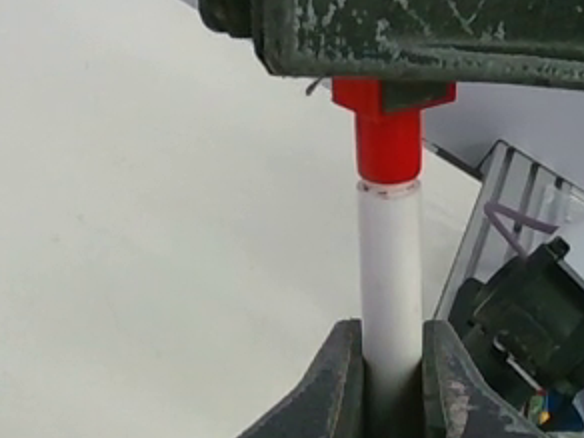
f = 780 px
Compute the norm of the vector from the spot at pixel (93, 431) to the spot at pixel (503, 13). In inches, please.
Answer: approx. 16.4 inches
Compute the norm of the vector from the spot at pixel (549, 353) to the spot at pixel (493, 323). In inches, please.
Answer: approx. 1.5 inches
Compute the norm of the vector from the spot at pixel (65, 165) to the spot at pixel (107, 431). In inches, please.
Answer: approx. 7.9 inches
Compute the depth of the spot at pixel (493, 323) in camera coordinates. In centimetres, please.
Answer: approx. 46.2 centimetres
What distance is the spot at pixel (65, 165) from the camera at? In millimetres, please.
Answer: approx. 570 millimetres
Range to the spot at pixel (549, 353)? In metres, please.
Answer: approx. 0.448 metres
